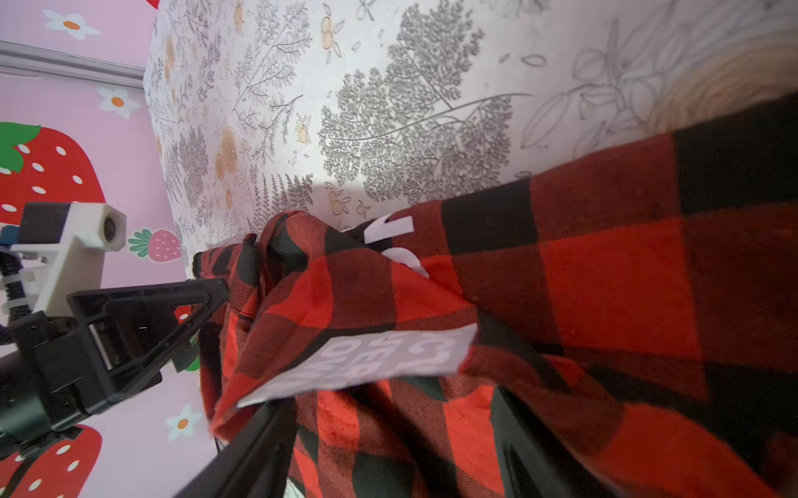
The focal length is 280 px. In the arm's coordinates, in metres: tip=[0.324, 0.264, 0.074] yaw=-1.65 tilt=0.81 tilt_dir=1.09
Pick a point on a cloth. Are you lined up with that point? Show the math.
Cloth: pixel (619, 267)
Spot straight below the gripper: (474, 337)
Gap right in the picture ≈ 0.051 m
Gap up in the picture ≈ 0.044 m
Picture right, in the arm's axes = (cos(yaw), sin(yaw)) = (cos(-1.65), sin(-1.65)) = (-0.079, -0.997)
Picture up, in the arm's axes = (-sin(yaw), cos(yaw)) = (0.997, -0.079)
Move = gap right * picture right + gap up * picture up = 0.051 * (-0.079, -0.997) + 0.044 * (0.997, -0.079) = (0.040, -0.054) m
Goal = tip + move = (0.324, 0.264) + (0.040, -0.054) = (0.364, 0.210) m
Distance to move = sqrt(0.040^2 + (-0.054)^2) = 0.067 m
Lined up (within 0.02 m)? 0.067 >= 0.02, so no
